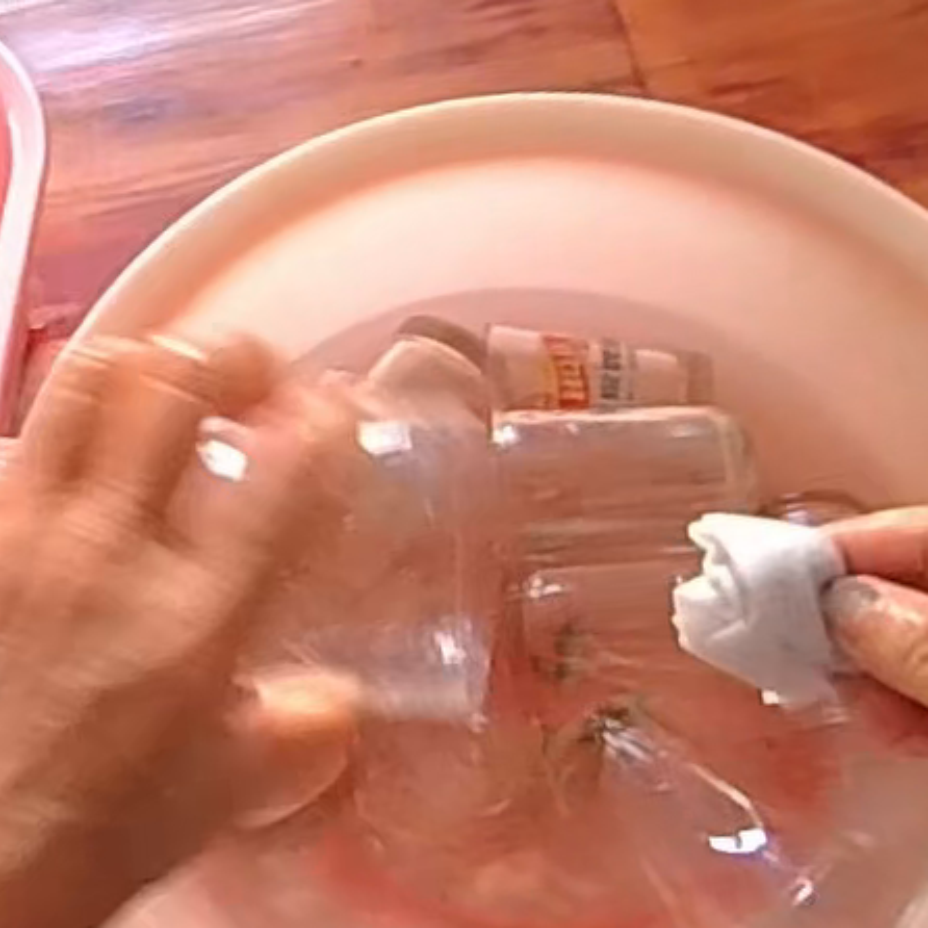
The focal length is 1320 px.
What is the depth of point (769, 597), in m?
0.32
